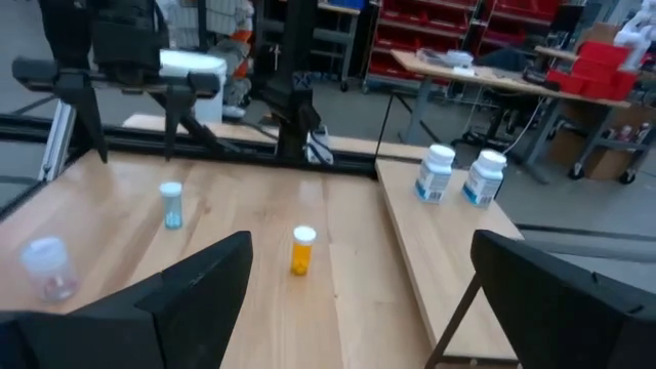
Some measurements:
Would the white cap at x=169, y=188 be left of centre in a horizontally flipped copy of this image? no
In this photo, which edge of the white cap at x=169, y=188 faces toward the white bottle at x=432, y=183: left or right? right
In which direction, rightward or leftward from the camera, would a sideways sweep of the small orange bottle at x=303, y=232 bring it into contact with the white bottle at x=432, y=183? rightward
